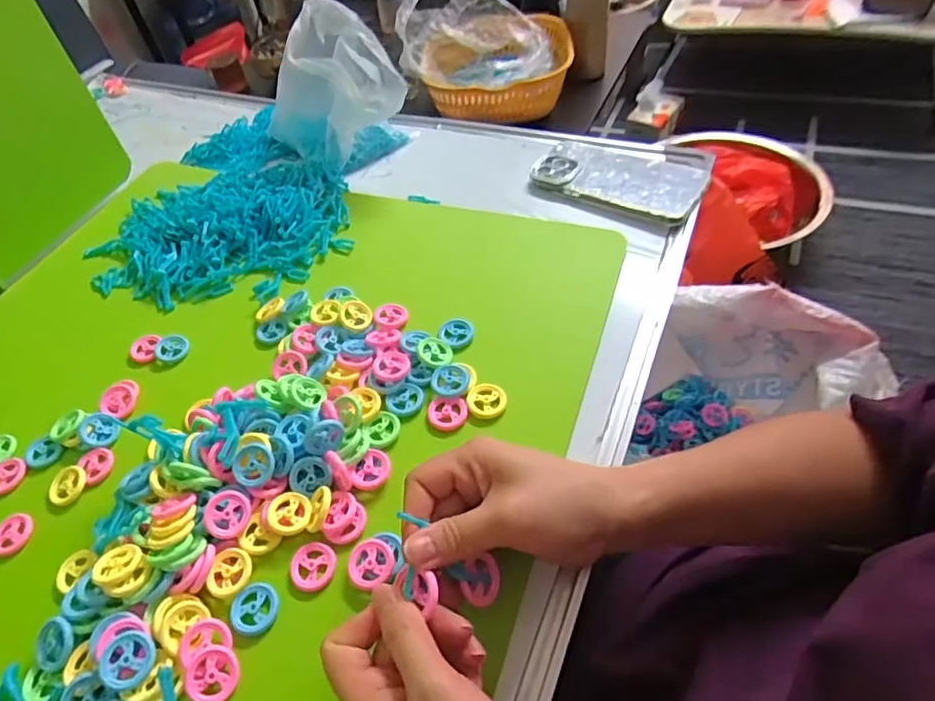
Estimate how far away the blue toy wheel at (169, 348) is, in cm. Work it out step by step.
Edge pixels: (154, 350), (189, 350)
Physical span ≈ 3.1 cm
Span in pixels = 189 - 154 = 35 px
Focal length ≈ 580 px
Depth = focal length · physical span / span in pixels = 580 · 3.1 / 35 = 51.4 cm
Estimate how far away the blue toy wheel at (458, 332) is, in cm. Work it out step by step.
Edge pixels: (443, 322), (469, 344)
Physical span ≈ 2.9 cm
Span in pixels = √((469 - 443)² + (344 - 322)²) = 34 px
Depth = focal length · physical span / span in pixels = 580 · 2.9 / 34 = 49.5 cm
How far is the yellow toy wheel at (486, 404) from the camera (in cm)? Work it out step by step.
Edge pixels: (466, 401), (507, 401)
Physical span ≈ 3.2 cm
Span in pixels = 507 - 466 = 41 px
Depth = focal length · physical span / span in pixels = 580 · 3.2 / 41 = 45.3 cm
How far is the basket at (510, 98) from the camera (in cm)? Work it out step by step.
Edge pixels: (441, 116), (570, 33)
Physical span ≈ 24.2 cm
Span in pixels = √((570 - 441)² + (116 - 33)²) = 153 px
Depth = focal length · physical span / span in pixels = 580 · 24.2 / 153 = 91.7 cm
